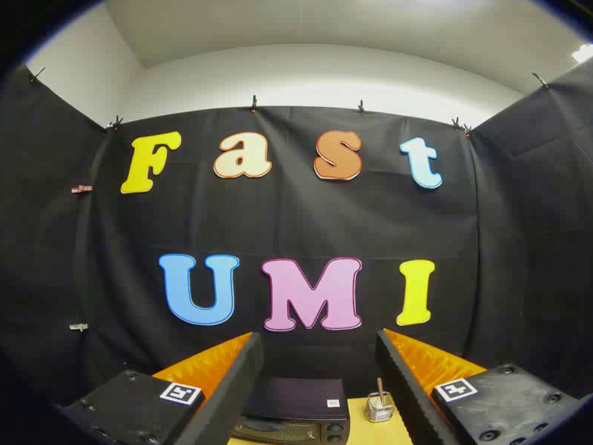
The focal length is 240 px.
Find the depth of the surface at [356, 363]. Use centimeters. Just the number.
76.3
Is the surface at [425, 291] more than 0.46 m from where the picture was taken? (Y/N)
Y
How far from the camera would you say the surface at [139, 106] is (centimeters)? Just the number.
123.1
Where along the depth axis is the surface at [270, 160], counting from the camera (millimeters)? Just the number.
932
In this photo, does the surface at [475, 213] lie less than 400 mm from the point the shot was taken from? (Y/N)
N
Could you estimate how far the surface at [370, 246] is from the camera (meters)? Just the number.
0.860
